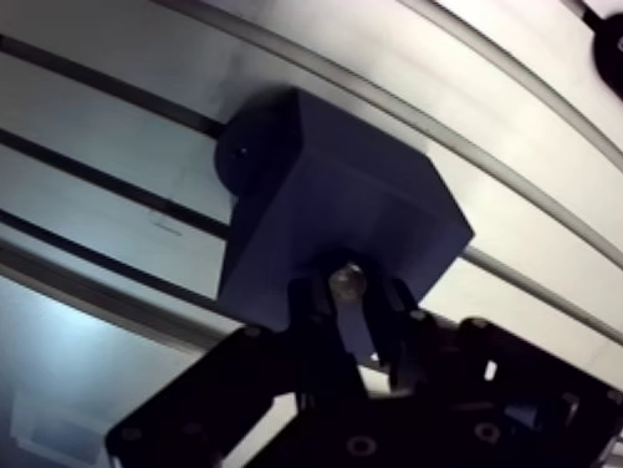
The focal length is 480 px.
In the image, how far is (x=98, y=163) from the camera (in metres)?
0.226

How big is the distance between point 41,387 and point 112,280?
119mm

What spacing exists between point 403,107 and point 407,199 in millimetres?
80

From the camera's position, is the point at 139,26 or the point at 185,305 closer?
the point at 139,26

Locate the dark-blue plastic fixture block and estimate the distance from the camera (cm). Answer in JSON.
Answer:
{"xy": [341, 205], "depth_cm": 16.7}

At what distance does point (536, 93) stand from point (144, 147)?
8.12 inches

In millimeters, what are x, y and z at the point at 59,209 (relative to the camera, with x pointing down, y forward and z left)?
(-14, 237, 139)

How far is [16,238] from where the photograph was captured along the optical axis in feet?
0.803

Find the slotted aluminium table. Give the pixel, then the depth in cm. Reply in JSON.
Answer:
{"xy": [557, 174], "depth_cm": 24.6}

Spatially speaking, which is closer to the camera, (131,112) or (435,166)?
(131,112)

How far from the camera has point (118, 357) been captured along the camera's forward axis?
0.921 feet

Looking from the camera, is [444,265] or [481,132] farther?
[481,132]

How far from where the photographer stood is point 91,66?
19.9 centimetres

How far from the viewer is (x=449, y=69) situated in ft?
0.702

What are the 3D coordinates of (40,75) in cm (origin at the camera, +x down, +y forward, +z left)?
(-7.9, 19.8, 13.1)

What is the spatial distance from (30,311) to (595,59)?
0.361m

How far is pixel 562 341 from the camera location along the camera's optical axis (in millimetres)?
317

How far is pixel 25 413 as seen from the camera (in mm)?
310

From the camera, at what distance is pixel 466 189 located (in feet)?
0.814
